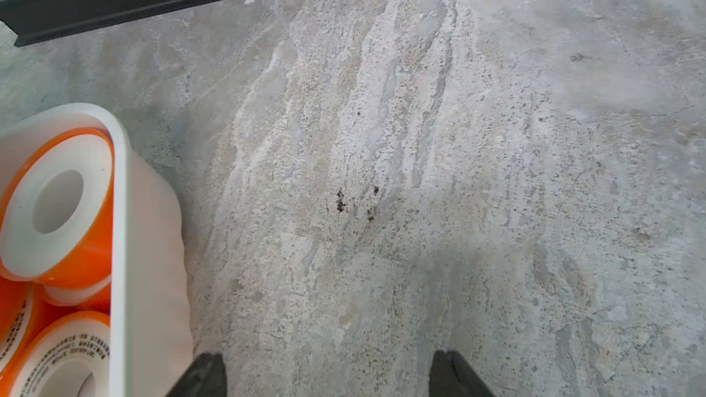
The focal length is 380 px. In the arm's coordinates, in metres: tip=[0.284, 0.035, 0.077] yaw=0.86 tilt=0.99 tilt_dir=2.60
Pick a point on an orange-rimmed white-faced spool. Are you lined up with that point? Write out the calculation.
Orange-rimmed white-faced spool: pixel (50, 246)
Where the gripper would land if lowered vertically: (368, 377)
Offset right in the image ≈ -0.129 m
Offset up in the image ≈ 0.046 m
Image right, in the arm's axes = (cos(yaw), sin(yaw)) = (cos(0.86), sin(0.86)) = (0.652, 0.758)
Image up, in the arm's axes = (-sin(yaw), cos(yaw)) = (-0.758, 0.652)
Move = offset right × image right + offset up × image up = -0.129 × (0.652, 0.758) + 0.046 × (-0.758, 0.652) = (-0.119, -0.068) m
New position = tip + move = (0.284, 0.035) + (-0.119, -0.068) = (0.165, -0.033) m
Length of the move = √((-0.119)² + (-0.068)²) = 0.137 m
Lined up (within 0.02 m)? 0.137 ≥ 0.02, so no
